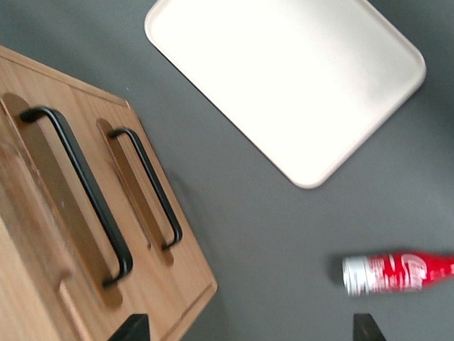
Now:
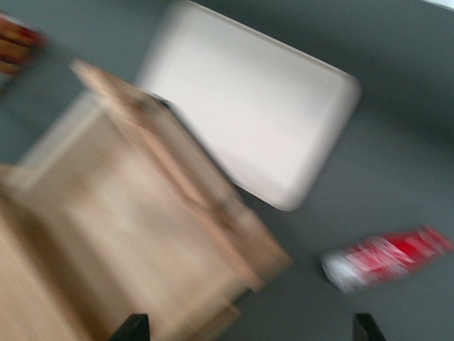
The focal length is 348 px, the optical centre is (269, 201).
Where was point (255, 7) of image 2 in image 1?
out of view
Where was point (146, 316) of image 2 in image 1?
on the gripper
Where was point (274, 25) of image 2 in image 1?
out of view
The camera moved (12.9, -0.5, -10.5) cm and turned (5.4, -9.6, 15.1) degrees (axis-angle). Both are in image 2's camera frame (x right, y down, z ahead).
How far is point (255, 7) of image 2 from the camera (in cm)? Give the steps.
Same point in image 1: out of view, so can't triangulate
Estimated depth ≈ 63.7 cm
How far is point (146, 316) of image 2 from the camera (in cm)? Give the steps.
Same point in image 1: it moves with the camera, so can't triangulate
Estimated depth ≈ 14.1 cm
